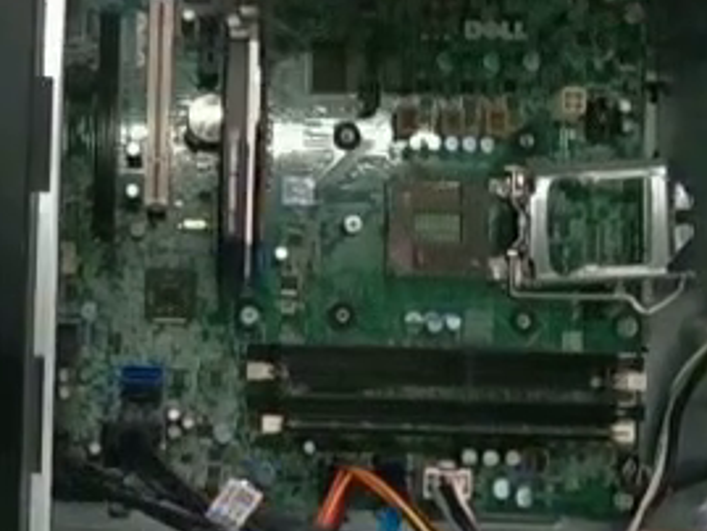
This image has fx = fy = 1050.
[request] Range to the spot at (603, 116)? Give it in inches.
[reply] In this image, the depth of the spot at (603, 116) is roughly 18.2 inches.
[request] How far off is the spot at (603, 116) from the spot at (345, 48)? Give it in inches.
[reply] The spot at (345, 48) and the spot at (603, 116) are 4.3 inches apart.
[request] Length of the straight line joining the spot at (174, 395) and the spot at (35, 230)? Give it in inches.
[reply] The vector from the spot at (174, 395) to the spot at (35, 230) has a length of 6.3 inches.
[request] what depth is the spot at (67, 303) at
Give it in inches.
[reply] The photo places the spot at (67, 303) at a depth of 16.4 inches.
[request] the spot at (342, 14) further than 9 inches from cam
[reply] Yes.
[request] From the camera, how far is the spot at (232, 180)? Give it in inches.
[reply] The z-distance from the camera to the spot at (232, 180) is 16.6 inches.
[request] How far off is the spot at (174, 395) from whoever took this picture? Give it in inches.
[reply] The photo places the spot at (174, 395) at a depth of 16.5 inches.
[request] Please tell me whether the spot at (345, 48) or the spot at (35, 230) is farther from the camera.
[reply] As for the spot at (345, 48) and the spot at (35, 230), the farther away is the spot at (345, 48).
